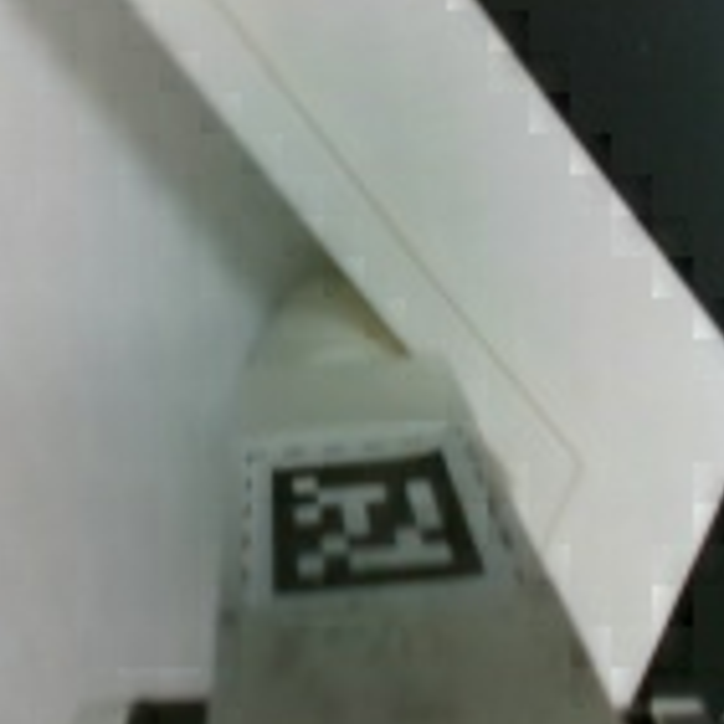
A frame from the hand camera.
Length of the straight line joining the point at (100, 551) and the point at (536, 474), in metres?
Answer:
0.077
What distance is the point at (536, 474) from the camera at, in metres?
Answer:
0.123
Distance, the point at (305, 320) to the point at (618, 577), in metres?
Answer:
0.053
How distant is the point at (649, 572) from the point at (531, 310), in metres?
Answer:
0.031
